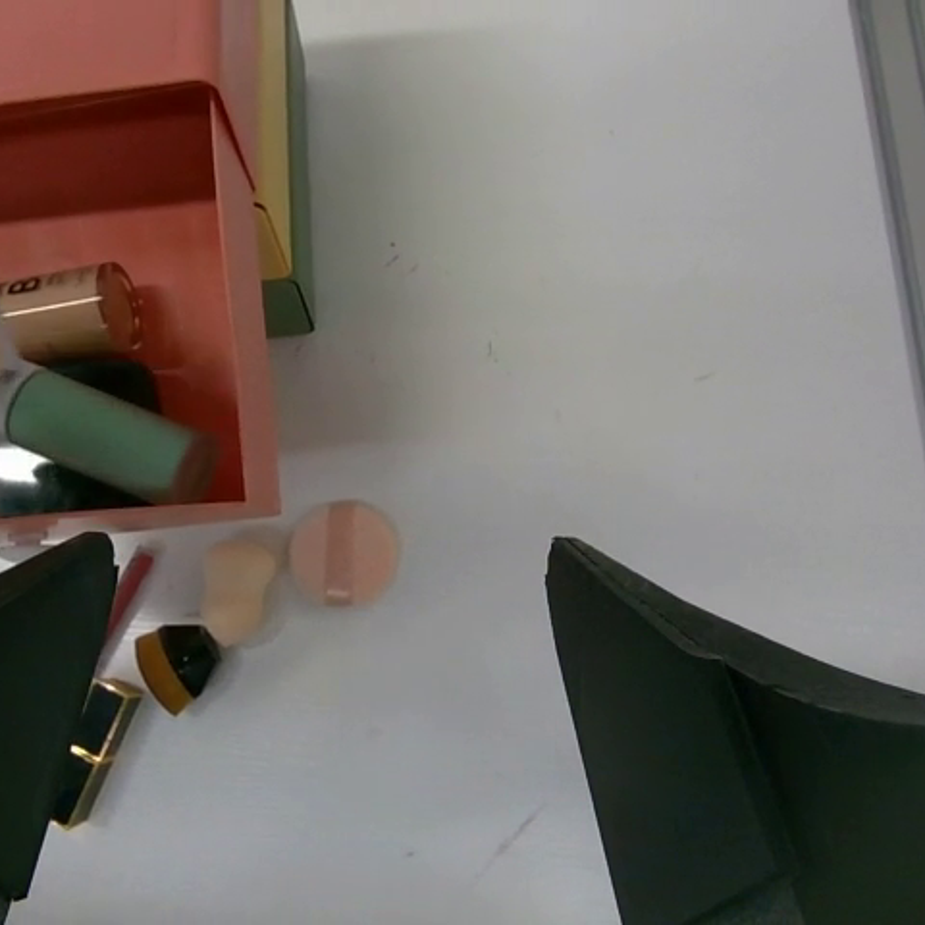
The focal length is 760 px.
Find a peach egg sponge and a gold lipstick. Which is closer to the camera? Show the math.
Peach egg sponge: at (239, 584), depth ≈ 40.8 cm
Gold lipstick: at (66, 305), depth ≈ 28.8 cm
Compare the depths: 28.8 < 40.8
Closer to the camera: gold lipstick
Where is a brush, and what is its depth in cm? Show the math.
Position in the image: (180, 663)
Edges: (146, 686), (209, 632)
Span in the image = √((209 - 146)² + (686 - 632)²) = 83 px
True span ≈ 4.3 cm
Distance from the camera = focal length × true span / span in the image = 760 × 4.3 / 83 = 39.4 cm
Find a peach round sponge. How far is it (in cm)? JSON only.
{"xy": [343, 552], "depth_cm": 42.1}
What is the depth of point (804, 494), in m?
0.411
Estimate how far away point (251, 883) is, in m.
0.392
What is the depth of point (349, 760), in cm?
40.2
